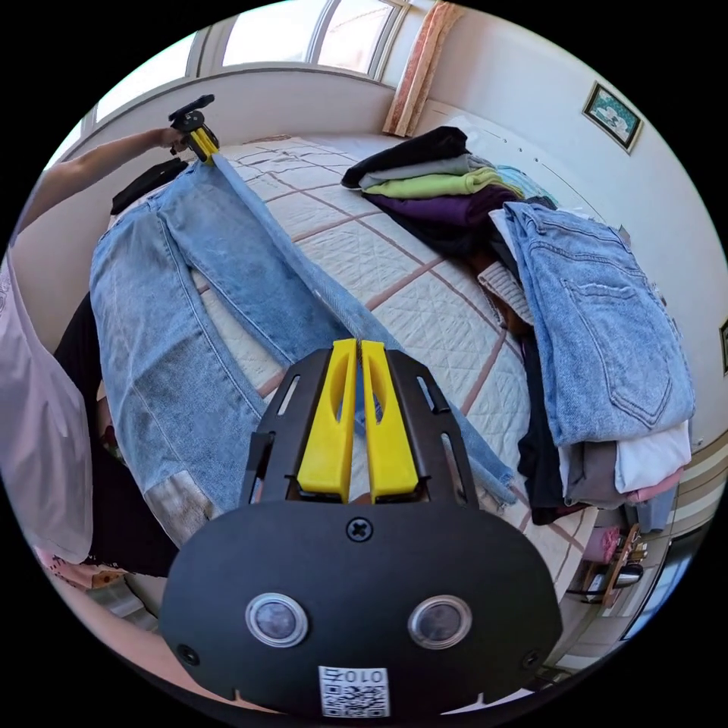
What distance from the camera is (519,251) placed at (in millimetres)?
203

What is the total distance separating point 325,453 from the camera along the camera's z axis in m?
0.07

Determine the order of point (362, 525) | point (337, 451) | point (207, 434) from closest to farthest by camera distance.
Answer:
point (362, 525)
point (337, 451)
point (207, 434)

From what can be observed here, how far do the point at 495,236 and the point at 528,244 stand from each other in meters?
0.11

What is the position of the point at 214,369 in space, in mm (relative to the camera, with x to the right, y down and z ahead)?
(-148, -4, 180)

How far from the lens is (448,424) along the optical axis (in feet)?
0.25

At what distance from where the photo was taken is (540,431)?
215mm

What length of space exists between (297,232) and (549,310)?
34.7cm

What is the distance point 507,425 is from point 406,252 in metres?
0.30

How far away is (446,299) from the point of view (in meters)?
0.29

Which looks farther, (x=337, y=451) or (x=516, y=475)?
(x=516, y=475)

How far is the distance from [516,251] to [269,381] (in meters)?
0.33

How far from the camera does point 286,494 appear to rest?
0.187 ft

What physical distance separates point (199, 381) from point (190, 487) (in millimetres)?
103

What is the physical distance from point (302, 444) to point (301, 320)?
0.579 feet

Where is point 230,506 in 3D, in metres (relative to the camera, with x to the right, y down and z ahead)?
(-0.120, 0.118, 0.146)

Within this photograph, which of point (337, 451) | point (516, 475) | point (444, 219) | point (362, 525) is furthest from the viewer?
point (444, 219)

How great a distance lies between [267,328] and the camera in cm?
20.5

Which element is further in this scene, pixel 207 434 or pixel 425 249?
pixel 425 249

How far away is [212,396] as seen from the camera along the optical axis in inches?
6.74

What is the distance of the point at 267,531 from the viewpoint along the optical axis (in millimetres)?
43

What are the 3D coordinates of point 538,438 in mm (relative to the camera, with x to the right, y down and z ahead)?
(223, 83, 213)

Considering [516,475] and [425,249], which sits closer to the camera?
[516,475]
